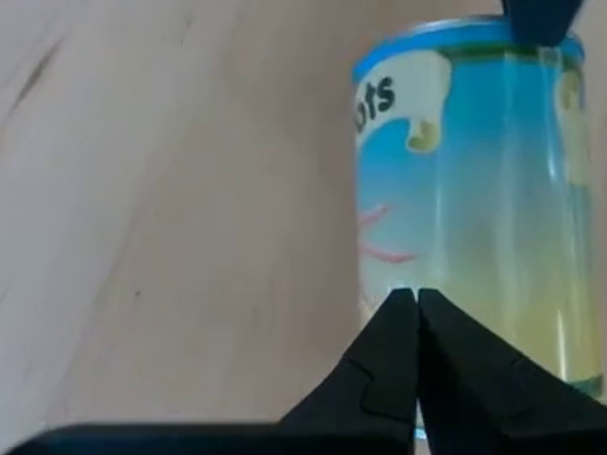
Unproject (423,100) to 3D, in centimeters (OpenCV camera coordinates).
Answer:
(2.8, -2.9, 11.9)

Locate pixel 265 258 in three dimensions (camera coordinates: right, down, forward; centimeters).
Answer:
(-1.2, 1.1, 18.0)

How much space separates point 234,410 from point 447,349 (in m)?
0.115

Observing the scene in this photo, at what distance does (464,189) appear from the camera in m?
0.115

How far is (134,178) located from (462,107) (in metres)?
0.114

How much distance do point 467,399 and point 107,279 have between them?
0.140 meters

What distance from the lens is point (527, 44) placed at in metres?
0.115

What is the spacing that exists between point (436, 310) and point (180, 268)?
0.109m

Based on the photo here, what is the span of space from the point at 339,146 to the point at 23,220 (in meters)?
0.107

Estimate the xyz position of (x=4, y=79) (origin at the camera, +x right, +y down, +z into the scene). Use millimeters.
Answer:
(-99, -49, 185)

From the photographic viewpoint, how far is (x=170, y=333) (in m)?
0.177

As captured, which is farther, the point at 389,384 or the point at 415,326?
the point at 415,326

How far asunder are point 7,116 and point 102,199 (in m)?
0.042

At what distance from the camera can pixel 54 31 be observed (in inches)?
7.38

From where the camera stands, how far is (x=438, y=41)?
119mm

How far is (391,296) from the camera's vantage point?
0.328 ft

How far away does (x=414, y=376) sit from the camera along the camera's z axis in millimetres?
68

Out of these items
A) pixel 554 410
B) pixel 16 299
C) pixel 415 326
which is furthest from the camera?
pixel 16 299

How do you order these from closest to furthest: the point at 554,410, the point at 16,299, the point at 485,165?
the point at 554,410, the point at 485,165, the point at 16,299

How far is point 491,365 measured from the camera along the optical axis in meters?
0.070

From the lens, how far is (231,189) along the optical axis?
18.2cm

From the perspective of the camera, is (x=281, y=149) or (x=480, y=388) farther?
(x=281, y=149)

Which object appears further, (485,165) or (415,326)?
(485,165)
